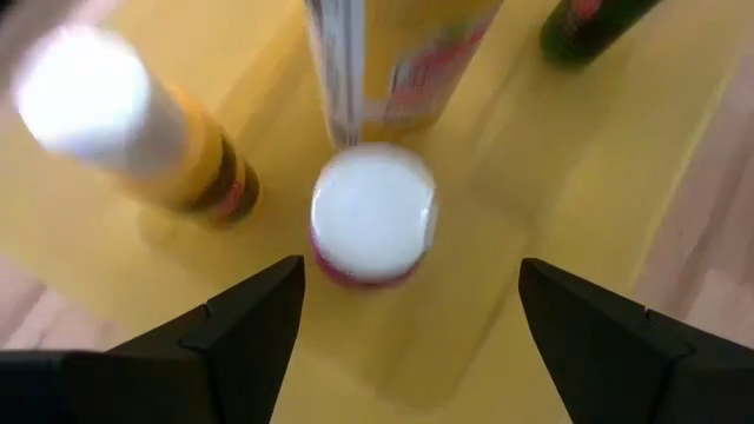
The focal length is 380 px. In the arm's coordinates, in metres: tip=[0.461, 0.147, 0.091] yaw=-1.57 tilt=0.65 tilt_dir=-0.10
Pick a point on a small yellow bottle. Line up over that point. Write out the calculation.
Small yellow bottle: at (103, 116)
Where the gripper would land: (391, 301)
Error right in the picture ≈ -0.070 m
Error up in the picture ≈ 0.029 m
Picture right, in the arm's axes = (cos(yaw), sin(yaw)) = (cos(-1.57), sin(-1.57)) = (0.001, -1.000)
Picture up, in the arm's axes = (-sin(yaw), cos(yaw)) = (1.000, 0.001)
Move = error right × picture right + error up × picture up = -0.070 × (0.001, -1.000) + 0.029 × (1.000, 0.001) = (0.029, 0.070) m
Target = tip + move = (0.461, 0.147) + (0.029, 0.070) = (0.490, 0.217) m
Length of the move = √(0.029² + 0.070²) = 0.076 m
Lined up before the move (within 0.02 m)? 0.076 ≥ 0.02, so no
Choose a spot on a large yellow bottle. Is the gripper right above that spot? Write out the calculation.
Large yellow bottle: at (394, 46)
Where the gripper would land: (391, 301)
Error right in the picture ≈ -0.010 m
Error up in the picture ≈ 0.042 m
Picture right, in the arm's axes = (cos(yaw), sin(yaw)) = (cos(-1.57), sin(-1.57)) = (0.001, -1.000)
Picture up, in the arm's axes = (-sin(yaw), cos(yaw)) = (1.000, 0.001)
Move = error right × picture right + error up × picture up = -0.010 × (0.001, -1.000) + 0.042 × (1.000, 0.001) = (0.042, 0.010) m
Target = tip + move = (0.461, 0.147) + (0.042, 0.010) = (0.503, 0.157) m
Length of the move = √(0.042² + 0.010²) = 0.043 m
Lined up (within 0.02 m)? 0.043 ≥ 0.02, so no
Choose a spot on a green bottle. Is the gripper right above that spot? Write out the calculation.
Green bottle: at (584, 25)
Where the gripper would land: (391, 301)
Error right in the picture ≈ 0.084 m
Error up in the picture ≈ 0.117 m
Picture right, in the arm's axes = (cos(yaw), sin(yaw)) = (cos(-1.57), sin(-1.57)) = (0.001, -1.000)
Picture up, in the arm's axes = (-sin(yaw), cos(yaw)) = (1.000, 0.001)
Move = error right × picture right + error up × picture up = 0.084 × (0.001, -1.000) + 0.117 × (1.000, 0.001) = (0.117, -0.084) m
Target = tip + move = (0.461, 0.147) + (0.117, -0.084) = (0.578, 0.063) m
Length of the move = √(0.117² + (-0.084)²) = 0.144 m
Lined up (within 0.02 m)? 0.144 ≥ 0.02, so no
